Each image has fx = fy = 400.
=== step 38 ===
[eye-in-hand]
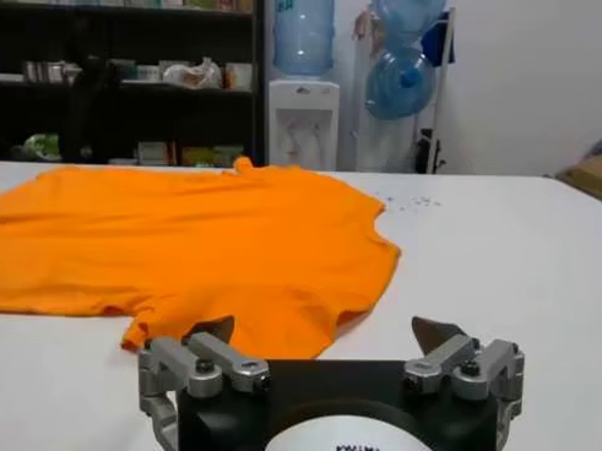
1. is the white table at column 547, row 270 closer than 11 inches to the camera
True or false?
False.
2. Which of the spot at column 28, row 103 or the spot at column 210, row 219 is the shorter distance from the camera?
spot at column 210, row 219
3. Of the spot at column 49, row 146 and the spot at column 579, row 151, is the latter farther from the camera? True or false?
True.
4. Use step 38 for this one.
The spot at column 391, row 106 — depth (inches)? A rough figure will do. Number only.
64
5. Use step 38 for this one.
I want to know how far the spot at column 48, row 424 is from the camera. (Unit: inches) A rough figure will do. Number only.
9
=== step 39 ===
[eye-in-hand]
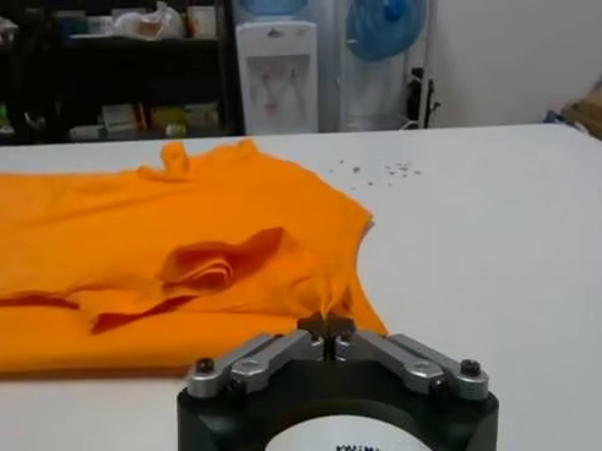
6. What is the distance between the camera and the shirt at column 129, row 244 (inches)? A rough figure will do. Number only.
13
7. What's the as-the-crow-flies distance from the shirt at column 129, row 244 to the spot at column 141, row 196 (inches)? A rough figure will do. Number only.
4
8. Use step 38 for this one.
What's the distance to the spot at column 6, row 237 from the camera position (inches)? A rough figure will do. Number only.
17
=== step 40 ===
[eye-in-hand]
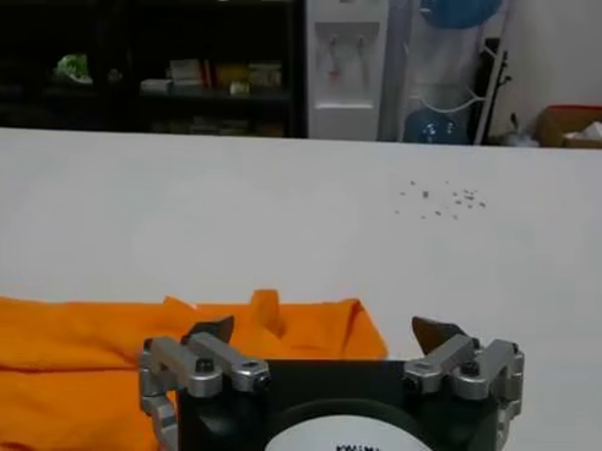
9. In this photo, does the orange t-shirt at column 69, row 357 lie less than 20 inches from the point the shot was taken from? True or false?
True.
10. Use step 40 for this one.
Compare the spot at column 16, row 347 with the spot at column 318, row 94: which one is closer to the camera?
spot at column 16, row 347
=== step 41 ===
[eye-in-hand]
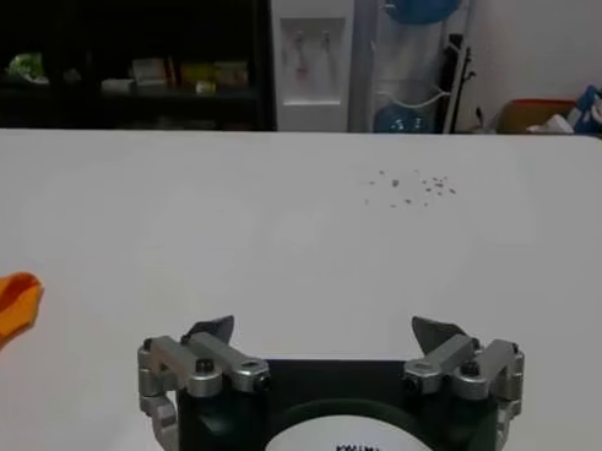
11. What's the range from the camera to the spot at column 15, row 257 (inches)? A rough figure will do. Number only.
16
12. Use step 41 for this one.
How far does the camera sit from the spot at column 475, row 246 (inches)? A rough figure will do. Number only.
16
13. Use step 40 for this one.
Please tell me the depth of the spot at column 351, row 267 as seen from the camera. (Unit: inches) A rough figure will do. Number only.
16
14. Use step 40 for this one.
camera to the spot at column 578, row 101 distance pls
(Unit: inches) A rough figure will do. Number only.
75
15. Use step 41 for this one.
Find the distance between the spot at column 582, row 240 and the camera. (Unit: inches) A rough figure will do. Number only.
16
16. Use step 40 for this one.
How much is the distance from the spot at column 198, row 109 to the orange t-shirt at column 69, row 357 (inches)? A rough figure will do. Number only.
75
